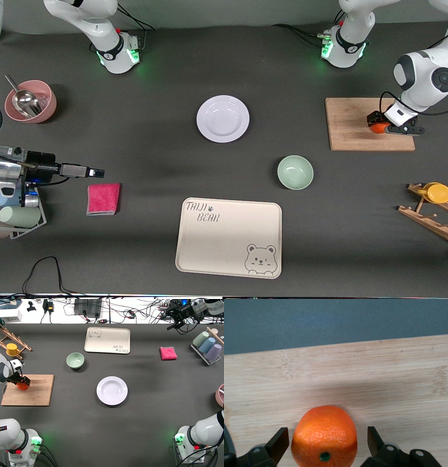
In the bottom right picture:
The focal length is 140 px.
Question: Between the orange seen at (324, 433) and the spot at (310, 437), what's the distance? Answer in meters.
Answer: 0.013 meters

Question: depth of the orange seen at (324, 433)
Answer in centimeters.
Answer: 12.0 centimeters

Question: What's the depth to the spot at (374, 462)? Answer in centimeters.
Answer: 8.3 centimeters

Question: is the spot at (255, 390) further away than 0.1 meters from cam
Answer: yes

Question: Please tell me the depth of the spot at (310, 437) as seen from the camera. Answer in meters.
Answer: 0.120 meters

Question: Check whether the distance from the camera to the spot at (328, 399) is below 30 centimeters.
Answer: yes

